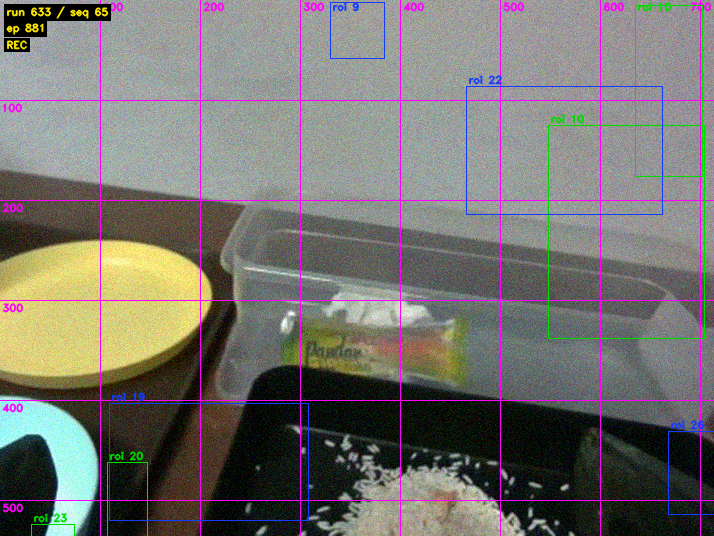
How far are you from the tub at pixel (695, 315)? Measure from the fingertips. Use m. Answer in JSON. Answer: {"result_m": 0.365}
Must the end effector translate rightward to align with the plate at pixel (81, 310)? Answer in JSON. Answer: {"result": false}
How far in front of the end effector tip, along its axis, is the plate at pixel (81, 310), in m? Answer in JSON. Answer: {"result_m": 0.286}
